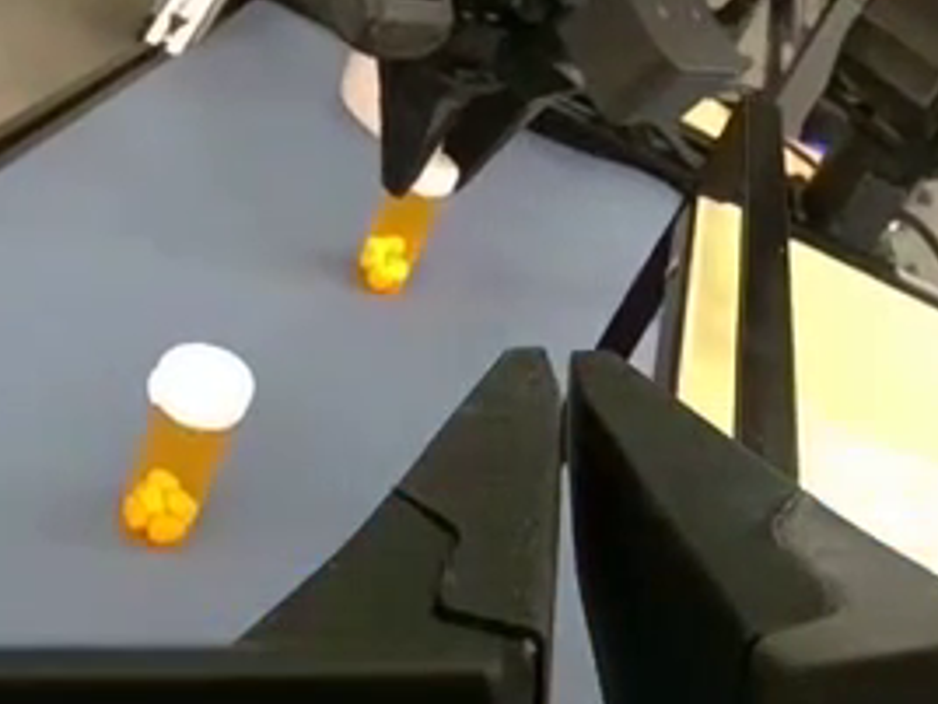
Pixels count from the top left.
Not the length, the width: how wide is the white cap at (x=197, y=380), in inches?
1.0 in
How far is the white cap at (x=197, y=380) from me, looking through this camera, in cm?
30.8 cm
